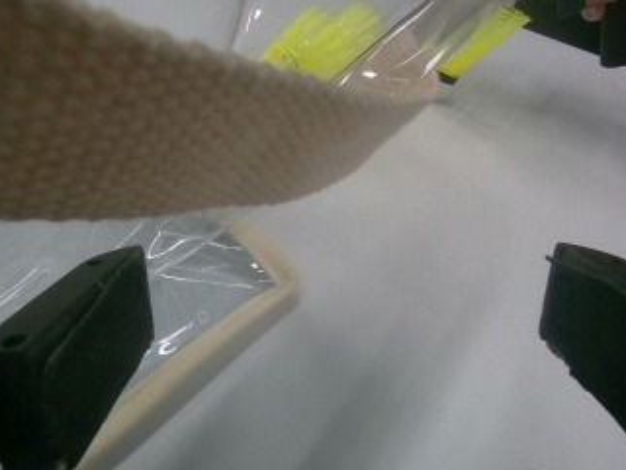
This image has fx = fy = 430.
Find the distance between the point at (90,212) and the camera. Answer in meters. 0.048 meters.
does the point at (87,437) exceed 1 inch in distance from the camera Yes.
